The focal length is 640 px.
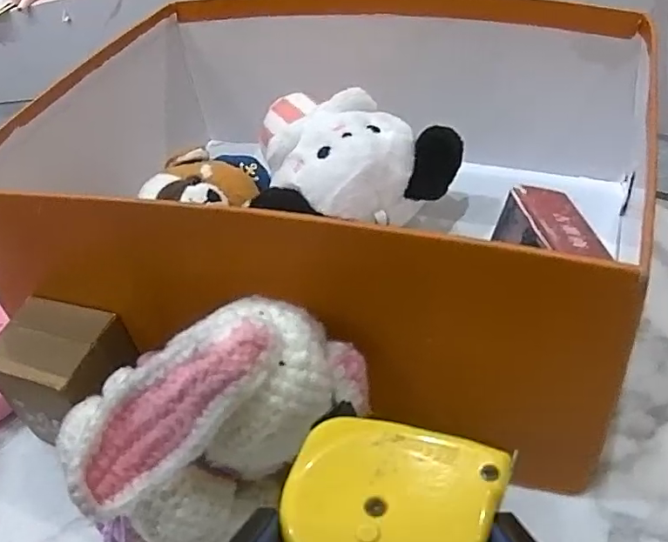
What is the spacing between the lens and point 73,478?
17.6cm

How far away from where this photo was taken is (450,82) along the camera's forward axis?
365 millimetres

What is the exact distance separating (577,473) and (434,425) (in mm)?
57

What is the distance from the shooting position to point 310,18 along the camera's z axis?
1.217 feet

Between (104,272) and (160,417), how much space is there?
0.279 feet

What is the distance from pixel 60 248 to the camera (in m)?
0.246

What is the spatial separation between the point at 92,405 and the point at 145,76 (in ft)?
0.828

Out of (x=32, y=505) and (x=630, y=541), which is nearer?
(x=630, y=541)

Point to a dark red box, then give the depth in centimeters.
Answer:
(548,224), 21.2 centimeters

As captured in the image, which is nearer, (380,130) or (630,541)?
(630,541)

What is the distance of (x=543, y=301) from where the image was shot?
0.171m

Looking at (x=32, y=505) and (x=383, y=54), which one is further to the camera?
(x=383, y=54)

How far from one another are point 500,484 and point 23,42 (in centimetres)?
186.1

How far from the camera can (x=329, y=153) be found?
318 mm

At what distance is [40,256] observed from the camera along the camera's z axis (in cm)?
25.6

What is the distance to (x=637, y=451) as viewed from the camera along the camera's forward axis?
24.0cm

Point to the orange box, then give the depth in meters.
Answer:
(312,299), 0.207 meters

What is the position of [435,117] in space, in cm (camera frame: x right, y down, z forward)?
(5.9, -9.3, 38.4)

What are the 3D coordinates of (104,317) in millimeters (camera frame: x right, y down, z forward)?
(-96, 17, 262)

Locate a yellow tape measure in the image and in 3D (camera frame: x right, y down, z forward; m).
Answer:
(392, 507), at (0.012, 0.050, 0.131)
